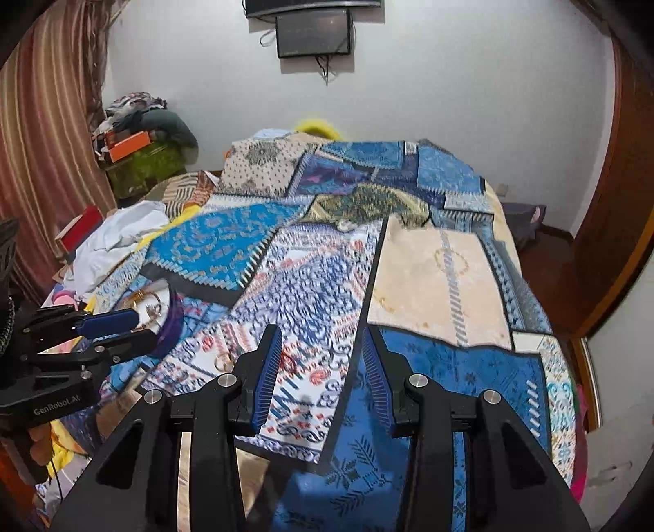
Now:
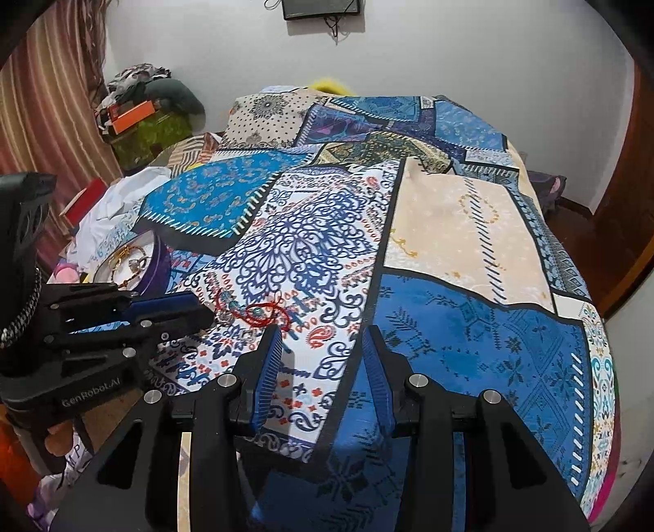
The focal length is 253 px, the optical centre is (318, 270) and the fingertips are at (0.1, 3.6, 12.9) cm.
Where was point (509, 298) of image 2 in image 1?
[470, 340]
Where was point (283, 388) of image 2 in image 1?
[295, 414]
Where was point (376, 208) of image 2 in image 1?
[361, 270]
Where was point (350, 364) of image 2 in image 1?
[342, 396]
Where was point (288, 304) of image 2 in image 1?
[294, 352]
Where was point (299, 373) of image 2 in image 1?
[305, 403]
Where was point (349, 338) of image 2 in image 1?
[341, 377]
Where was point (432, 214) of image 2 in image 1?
[409, 271]
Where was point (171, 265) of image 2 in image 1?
[183, 311]
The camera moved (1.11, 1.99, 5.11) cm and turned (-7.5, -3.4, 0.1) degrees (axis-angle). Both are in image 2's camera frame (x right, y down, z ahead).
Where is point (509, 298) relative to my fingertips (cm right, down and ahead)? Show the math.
Match in image 1: (470, 340)
Lens distortion: too large to triangulate
Depth: about 16.0 cm
Right of the camera: about 15.3 cm
Down from the camera: about 2.2 cm
Offset = (right, down, depth) - fingertips = (15.3, 2.2, 16.0) - (0.1, 3.6, 12.9) = (15.2, -1.4, 3.1) cm
Between the fingers? no
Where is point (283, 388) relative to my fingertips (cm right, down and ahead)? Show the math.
Match in image 1: (295, 414)
Lens distortion: large, but it has little effect on this depth
Corrected for the turn = (295, 414) rotated by (7.5, 3.4, -0.1) degrees = (311, 373)
Parallax in x = 311 - 283 = 28 px
Pixels from centre = 311 - 318 = -7 px
Depth = (focal length * move right - pixels from centre * move ahead) / parallax = (253 * 1.11 - (-7) * 5.11) / 28 = (280.83 - (-35.77)) / 28 = 316.6 / 28 = 11.3 cm
Right of the camera: about -1.7 cm
Down from the camera: about 5.7 cm
Offset = (right, down, depth) - fingertips = (-1.7, 5.7, 11.3) - (0.1, 3.6, 12.9) = (-1.8, 2.1, -1.6) cm
Between the fingers? maybe
